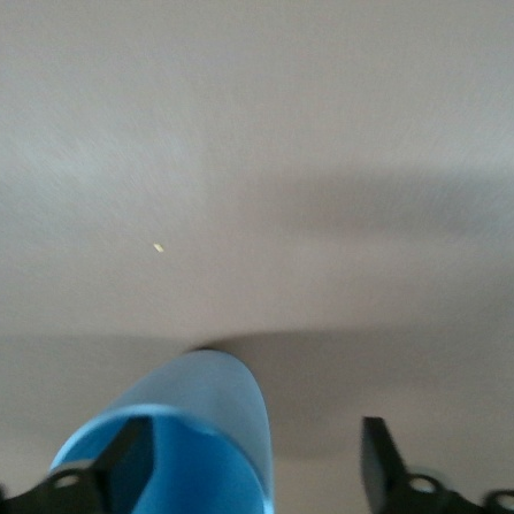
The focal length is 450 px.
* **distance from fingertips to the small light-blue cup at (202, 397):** 29mm.
